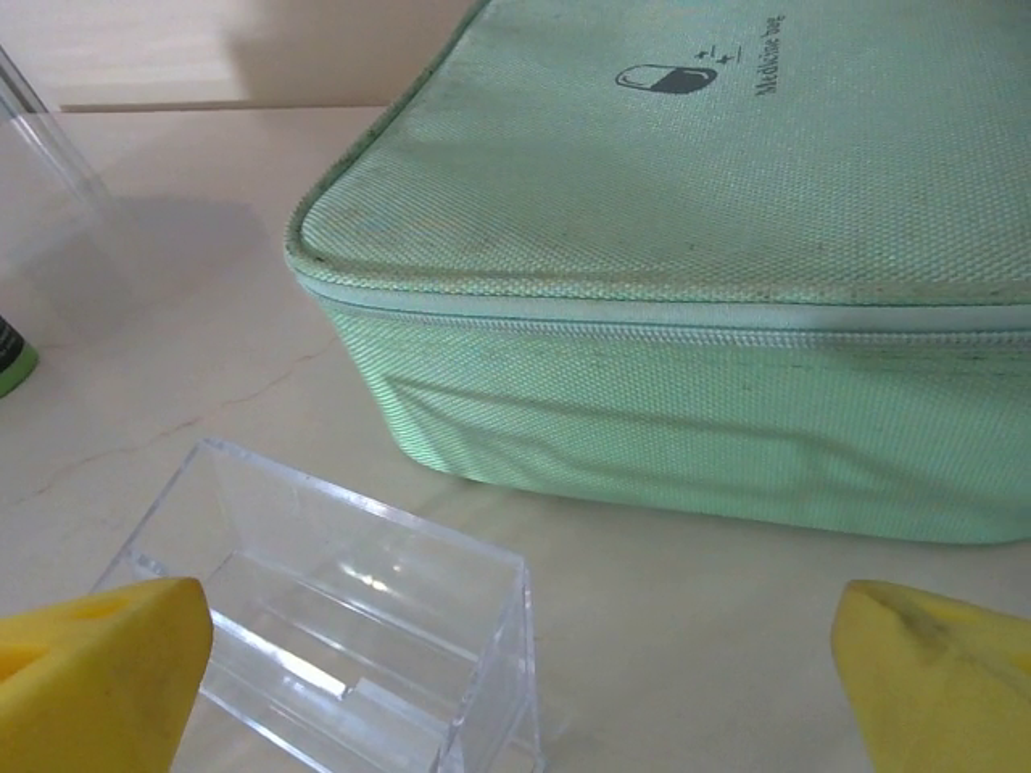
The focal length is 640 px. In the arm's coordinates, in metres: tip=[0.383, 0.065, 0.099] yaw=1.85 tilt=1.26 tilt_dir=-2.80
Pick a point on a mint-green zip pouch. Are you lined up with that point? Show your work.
Mint-green zip pouch: at (691, 290)
Where the gripper would land if it went straight down: (585, 767)
Error right in the image ≈ 0.038 m
Error up in the image ≈ 0.068 m
Image right, in the arm's axes = (cos(yaw), sin(yaw)) = (cos(1.85), sin(1.85)) = (-0.276, 0.961)
Image up, in the arm's axes = (-sin(yaw), cos(yaw)) = (-0.961, -0.276)
Move = error right × image right + error up × image up = 0.038 × (-0.276, 0.961) + 0.068 × (-0.961, -0.276) = (-0.076, 0.018) m
Goal = tip + move = (0.383, 0.065) + (-0.076, 0.018) = (0.307, 0.083) m
Distance to move = √((-0.076)² + 0.018²) = 0.078 m
Lined up (within 0.02 m)? 0.078 ≥ 0.02, so no
